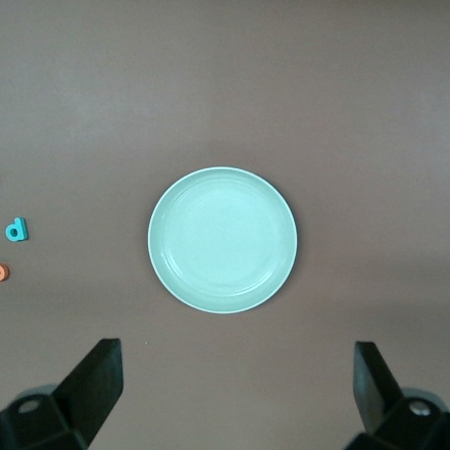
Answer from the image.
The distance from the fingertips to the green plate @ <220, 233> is 0.39 meters.
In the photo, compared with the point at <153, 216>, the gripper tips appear lower.
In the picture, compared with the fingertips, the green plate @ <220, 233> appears higher.
